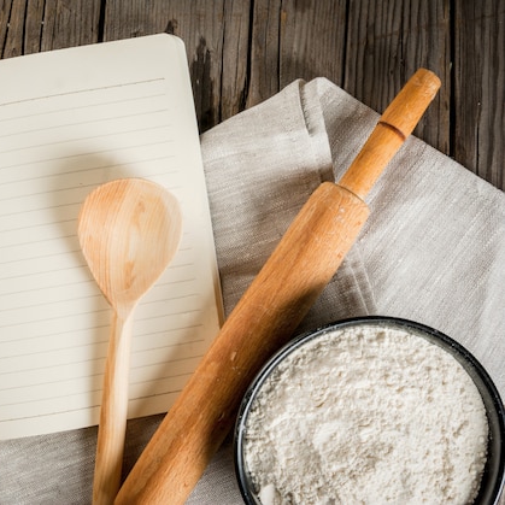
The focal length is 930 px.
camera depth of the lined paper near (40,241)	51.5 cm.
